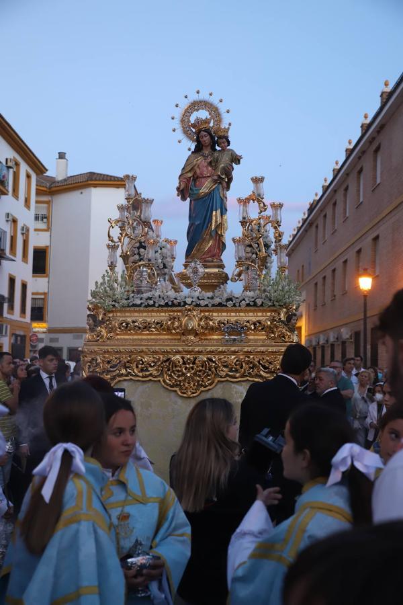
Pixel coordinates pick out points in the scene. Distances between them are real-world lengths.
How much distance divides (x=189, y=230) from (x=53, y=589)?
9.38 metres

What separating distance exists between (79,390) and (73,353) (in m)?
13.6

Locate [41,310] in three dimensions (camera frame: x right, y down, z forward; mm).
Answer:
(-9856, 519, 40719)

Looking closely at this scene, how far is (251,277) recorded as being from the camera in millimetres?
9812

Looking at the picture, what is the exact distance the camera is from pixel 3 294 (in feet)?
103

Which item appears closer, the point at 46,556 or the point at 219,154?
the point at 46,556

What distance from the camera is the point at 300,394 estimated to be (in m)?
4.60

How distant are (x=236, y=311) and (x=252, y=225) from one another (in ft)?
5.42

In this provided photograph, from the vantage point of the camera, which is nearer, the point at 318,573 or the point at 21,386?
the point at 318,573

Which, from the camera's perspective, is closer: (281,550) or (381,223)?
(281,550)

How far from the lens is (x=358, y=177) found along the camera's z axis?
25391 mm

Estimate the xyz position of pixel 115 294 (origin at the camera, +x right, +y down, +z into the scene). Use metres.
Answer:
(-1.21, -0.12, 9.31)

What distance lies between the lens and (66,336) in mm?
39969

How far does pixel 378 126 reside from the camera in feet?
70.2

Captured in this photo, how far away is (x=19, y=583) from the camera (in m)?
2.51

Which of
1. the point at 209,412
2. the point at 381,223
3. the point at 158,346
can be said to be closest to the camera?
the point at 209,412

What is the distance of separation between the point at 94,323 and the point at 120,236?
143cm

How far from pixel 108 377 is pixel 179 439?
4.13 ft

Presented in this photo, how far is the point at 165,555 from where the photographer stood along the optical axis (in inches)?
110

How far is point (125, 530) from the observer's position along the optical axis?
2814 mm

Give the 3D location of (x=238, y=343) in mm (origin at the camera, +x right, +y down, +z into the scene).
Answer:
(496, 550, 8773)

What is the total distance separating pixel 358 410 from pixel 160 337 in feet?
10.6

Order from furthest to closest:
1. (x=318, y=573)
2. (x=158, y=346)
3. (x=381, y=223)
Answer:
(x=381, y=223) → (x=158, y=346) → (x=318, y=573)
